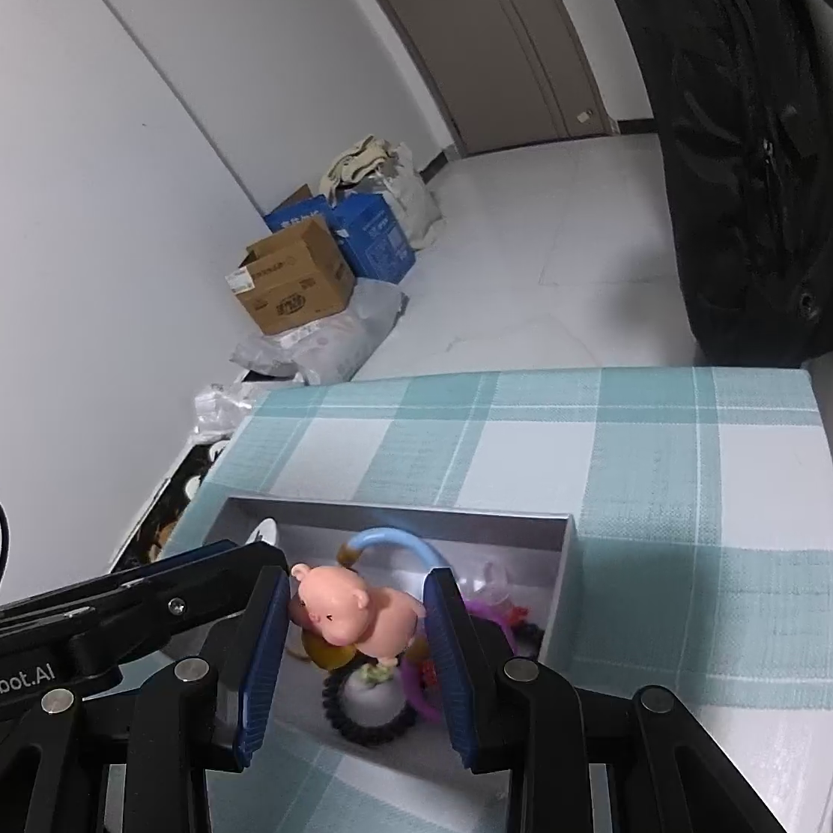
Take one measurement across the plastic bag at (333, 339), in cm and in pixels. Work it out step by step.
Actual span ≈ 42.3 cm
Opposite edges: (267, 374), (404, 303)
Span in the image = √((404 − 267)² + (374 − 303)²) = 154 px
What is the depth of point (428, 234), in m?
1.493
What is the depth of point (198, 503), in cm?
36.7
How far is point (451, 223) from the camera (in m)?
1.531
